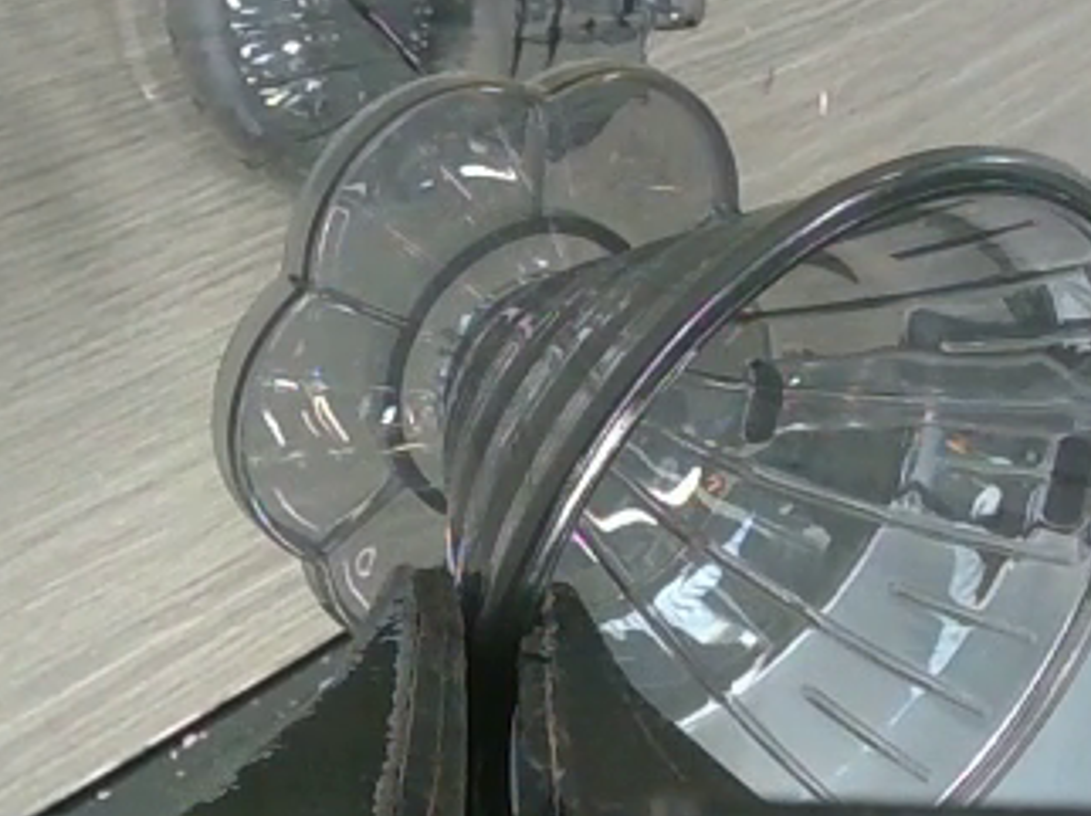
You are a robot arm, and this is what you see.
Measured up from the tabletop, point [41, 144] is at 0.0 centimeters.
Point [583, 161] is 18.1 centimeters above the tabletop.
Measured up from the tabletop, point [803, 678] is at 22.4 centimeters.
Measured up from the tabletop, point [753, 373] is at 21.1 centimeters.
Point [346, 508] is 16.8 centimeters above the tabletop.
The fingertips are 22.6 centimeters off the tabletop.
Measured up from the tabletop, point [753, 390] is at 21.1 centimeters.
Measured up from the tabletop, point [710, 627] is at 21.2 centimeters.
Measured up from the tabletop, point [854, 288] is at 22.8 centimeters.
